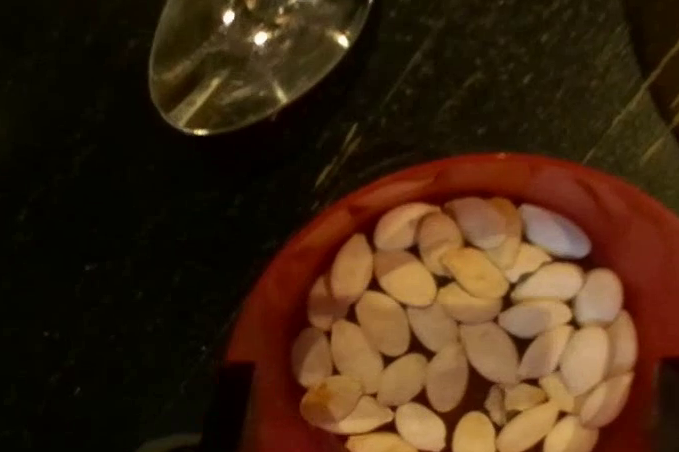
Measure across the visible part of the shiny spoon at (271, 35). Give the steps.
Actual size ≈ 4.7 cm
Edge pixels: (155, 35), (358, 35)
Apparent size = 358 − 155 = 203 px
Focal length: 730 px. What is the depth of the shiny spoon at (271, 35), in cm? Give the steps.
Distance = focal length × actual size / apparent size = 730 × 4.7 / 203 = 16.9 cm
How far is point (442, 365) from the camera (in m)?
0.20
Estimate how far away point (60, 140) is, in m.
0.20
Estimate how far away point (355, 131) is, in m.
0.19
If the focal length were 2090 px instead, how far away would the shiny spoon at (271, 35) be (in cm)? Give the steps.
Distance = focal length × actual size / apparent size = 2090 × 4.7 / 203 = 48.4 cm
